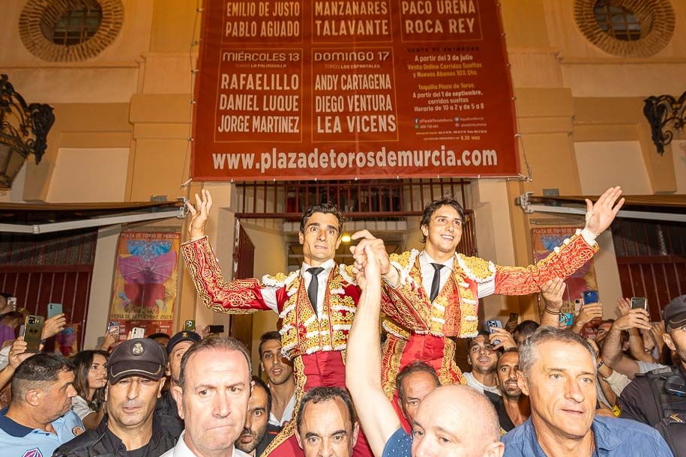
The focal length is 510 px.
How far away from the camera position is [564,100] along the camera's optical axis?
7074 millimetres

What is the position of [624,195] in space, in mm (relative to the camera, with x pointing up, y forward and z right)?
(418, 6425, 3560)

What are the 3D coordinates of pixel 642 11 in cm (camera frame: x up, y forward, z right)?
(338, 802, 467)

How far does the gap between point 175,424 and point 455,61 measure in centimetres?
529

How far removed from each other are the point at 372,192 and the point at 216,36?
14.6ft

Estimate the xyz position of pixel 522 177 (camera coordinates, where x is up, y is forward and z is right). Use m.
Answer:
(0.59, 5.94, 2.10)

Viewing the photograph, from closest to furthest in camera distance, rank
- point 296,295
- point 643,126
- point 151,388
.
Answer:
point 151,388, point 296,295, point 643,126

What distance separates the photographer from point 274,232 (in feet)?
30.5

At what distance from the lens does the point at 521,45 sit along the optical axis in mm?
7364

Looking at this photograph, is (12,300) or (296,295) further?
(12,300)

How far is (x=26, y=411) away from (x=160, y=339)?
8.18 feet

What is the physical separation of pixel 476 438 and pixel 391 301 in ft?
4.32

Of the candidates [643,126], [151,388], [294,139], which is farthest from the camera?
[643,126]

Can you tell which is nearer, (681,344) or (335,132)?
(681,344)

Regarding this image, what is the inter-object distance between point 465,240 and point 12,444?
5.69m

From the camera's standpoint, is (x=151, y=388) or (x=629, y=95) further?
(x=629, y=95)

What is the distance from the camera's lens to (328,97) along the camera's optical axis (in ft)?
20.5

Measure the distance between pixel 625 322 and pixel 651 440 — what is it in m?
1.63

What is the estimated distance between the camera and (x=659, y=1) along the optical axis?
311 inches

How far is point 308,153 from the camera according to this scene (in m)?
6.01

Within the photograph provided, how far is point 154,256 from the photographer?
6.53 m

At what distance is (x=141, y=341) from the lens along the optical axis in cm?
264

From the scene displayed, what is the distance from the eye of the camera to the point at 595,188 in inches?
276
